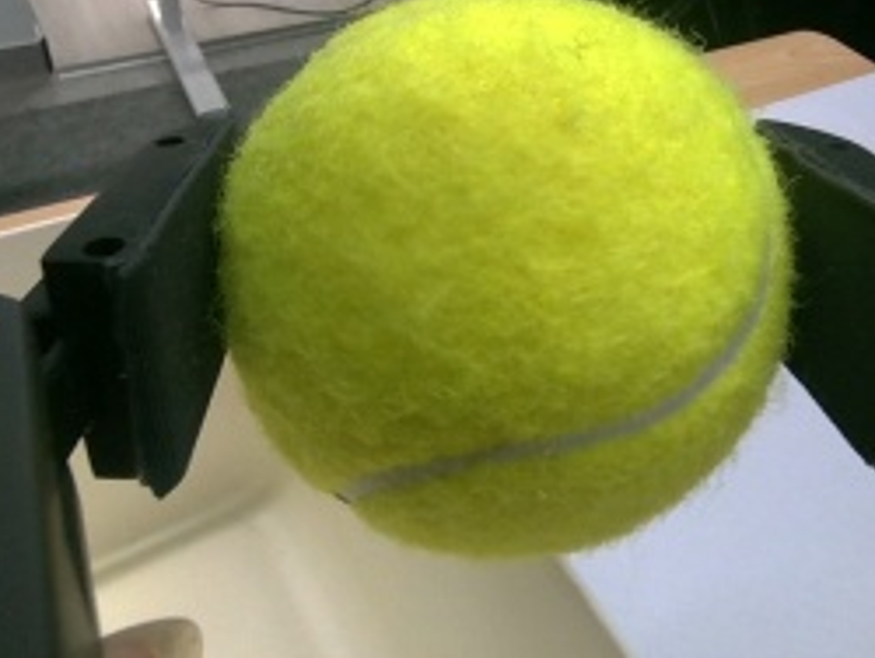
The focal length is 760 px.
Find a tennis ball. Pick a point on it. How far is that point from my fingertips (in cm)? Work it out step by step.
Where the fingertips would meet: pixel (477, 205), depth ≈ 10.8 cm
Tennis ball: pixel (502, 267), depth ≈ 7.8 cm
Ahead = object depth - fingertip depth = 7.8 - 10.8 = -3.0 cm
Right of the fingertips ≈ 0.1 cm
Down from the fingertips ≈ 0.8 cm
Straight-line distance = √(ahead² + right² + down²) = √((-3.0)² + 0.1² + 0.8²) = 3.1 cm
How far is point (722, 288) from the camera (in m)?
0.082
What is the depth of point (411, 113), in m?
0.081
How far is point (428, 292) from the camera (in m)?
0.079
